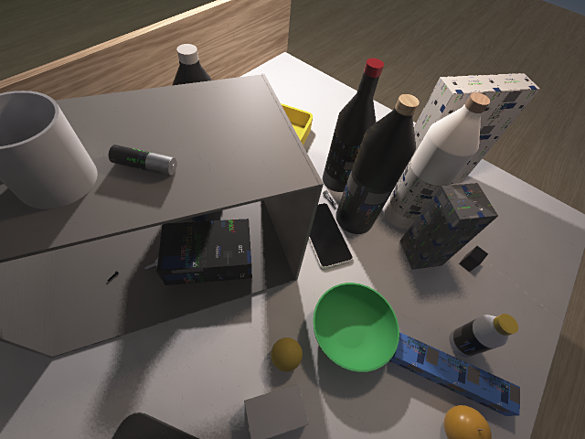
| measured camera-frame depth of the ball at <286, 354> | 19.6 inches |
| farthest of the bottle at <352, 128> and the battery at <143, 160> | The bottle |
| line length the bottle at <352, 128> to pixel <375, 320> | 14.3 inches |
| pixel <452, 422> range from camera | 18.7 inches |
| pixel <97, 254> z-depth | 23.9 inches |
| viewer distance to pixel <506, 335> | 18.8 inches |
